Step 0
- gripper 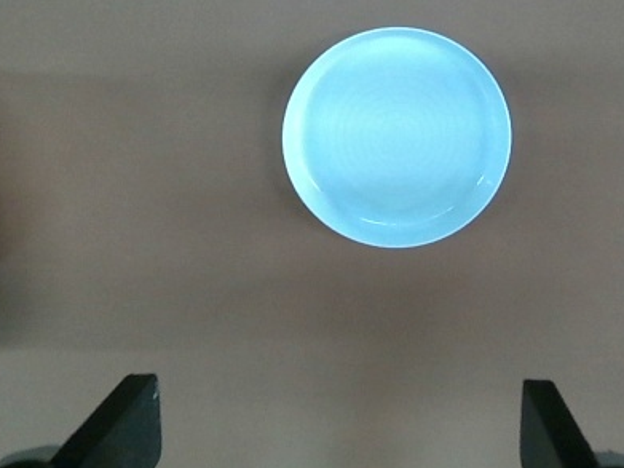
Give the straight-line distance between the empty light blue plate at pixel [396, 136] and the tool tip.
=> 0.360 m
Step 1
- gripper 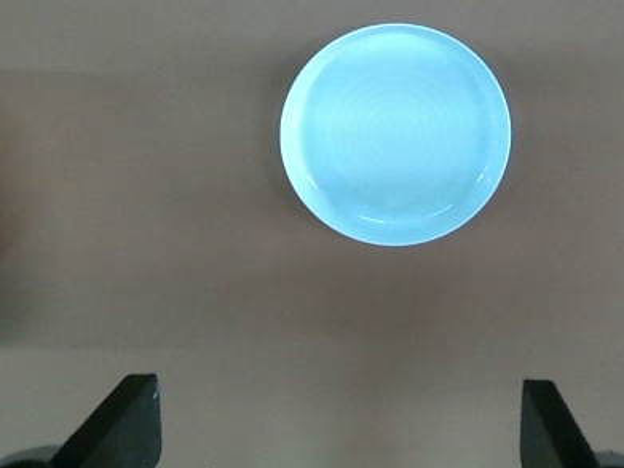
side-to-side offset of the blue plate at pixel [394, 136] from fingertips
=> 0.021 m to the right
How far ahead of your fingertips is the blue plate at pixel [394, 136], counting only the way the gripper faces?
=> 0.353 m
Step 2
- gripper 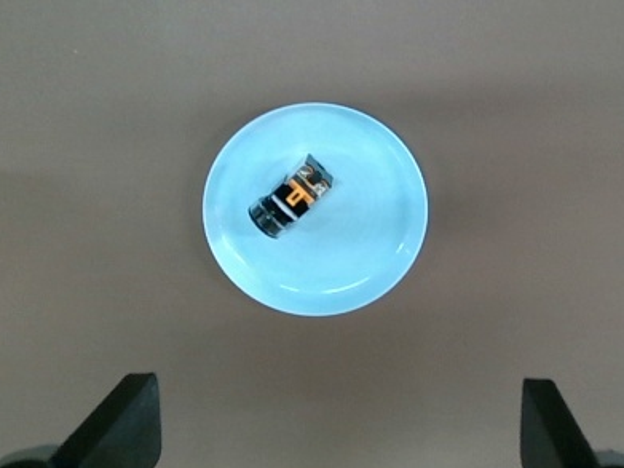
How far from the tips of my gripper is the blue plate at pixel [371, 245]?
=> 0.374 m
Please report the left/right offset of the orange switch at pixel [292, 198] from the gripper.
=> 0.060 m to the left
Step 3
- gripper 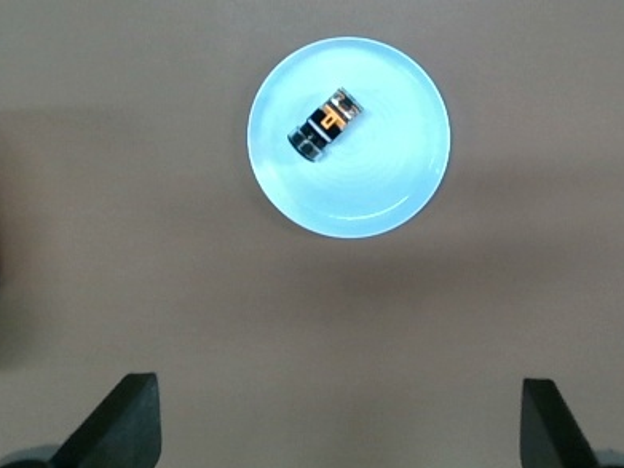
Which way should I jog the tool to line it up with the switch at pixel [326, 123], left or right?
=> left
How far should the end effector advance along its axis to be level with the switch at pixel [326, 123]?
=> 0.387 m
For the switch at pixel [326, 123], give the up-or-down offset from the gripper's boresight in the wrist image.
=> 0.055 m up
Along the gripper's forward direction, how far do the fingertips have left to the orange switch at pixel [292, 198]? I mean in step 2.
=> 0.326 m
